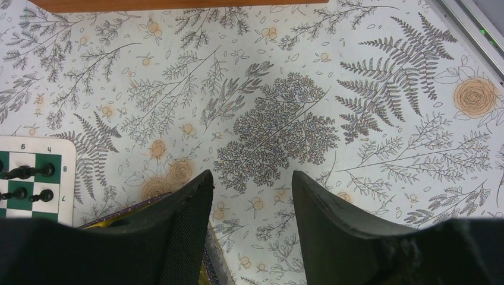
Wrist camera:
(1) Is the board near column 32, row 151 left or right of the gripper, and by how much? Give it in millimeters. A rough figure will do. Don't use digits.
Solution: left by two hundred eighty-five millimetres
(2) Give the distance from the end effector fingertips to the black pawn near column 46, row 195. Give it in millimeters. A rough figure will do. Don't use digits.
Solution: three hundred ten millimetres
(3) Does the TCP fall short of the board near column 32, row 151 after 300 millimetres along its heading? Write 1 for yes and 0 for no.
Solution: 0
